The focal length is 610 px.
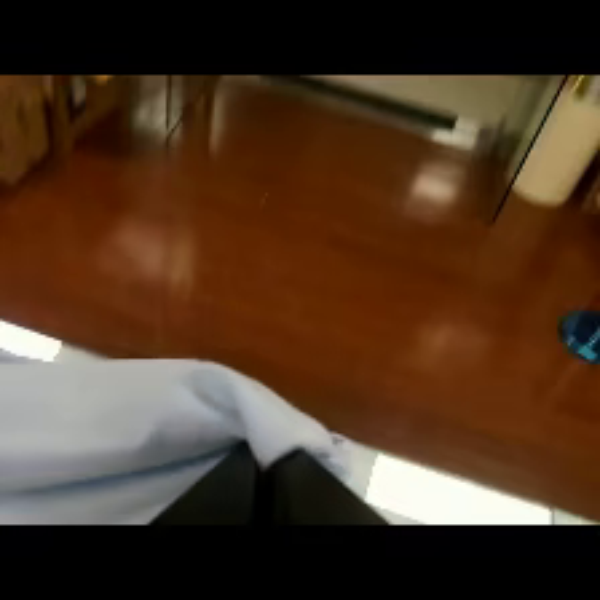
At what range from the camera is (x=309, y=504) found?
0.470ft

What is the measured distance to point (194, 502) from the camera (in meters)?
0.142

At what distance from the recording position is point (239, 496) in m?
0.147

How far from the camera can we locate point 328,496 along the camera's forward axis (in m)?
0.147

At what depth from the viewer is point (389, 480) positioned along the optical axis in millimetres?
775

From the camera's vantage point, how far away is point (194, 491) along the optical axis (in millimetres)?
148

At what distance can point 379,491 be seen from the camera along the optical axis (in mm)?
763

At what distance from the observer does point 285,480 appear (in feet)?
0.540
